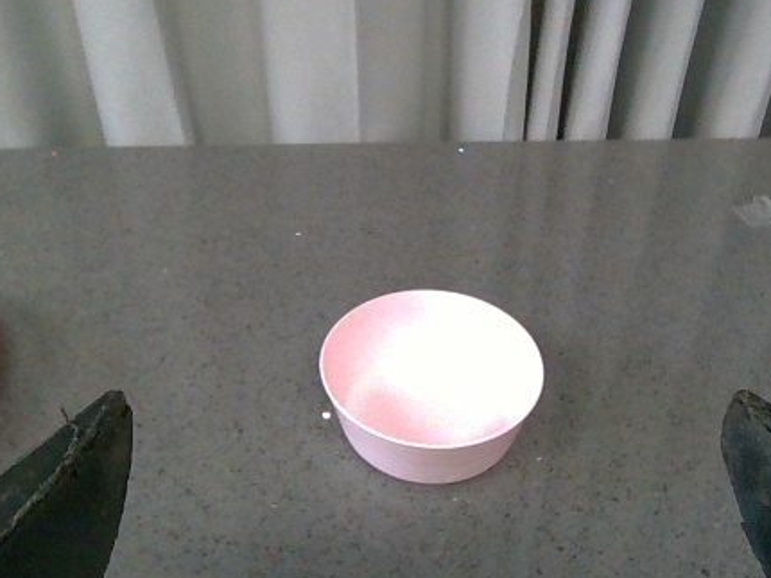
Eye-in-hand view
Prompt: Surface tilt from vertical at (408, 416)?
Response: 87 degrees

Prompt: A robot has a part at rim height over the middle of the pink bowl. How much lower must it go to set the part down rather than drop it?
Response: 45 mm

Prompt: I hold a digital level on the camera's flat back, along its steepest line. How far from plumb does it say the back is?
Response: 36 degrees

